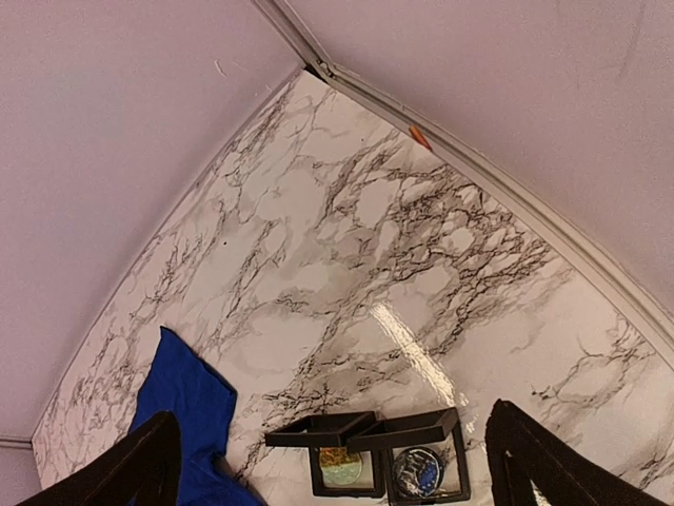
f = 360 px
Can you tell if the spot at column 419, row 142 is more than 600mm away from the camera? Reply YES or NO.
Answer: NO
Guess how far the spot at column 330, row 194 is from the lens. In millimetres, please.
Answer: ~396mm
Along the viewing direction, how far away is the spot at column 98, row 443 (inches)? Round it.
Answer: ~19in
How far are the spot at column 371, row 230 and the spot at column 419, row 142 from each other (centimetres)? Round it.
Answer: ~13cm
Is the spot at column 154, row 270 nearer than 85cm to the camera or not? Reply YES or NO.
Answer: YES
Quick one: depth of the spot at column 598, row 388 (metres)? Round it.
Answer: ~0.21m
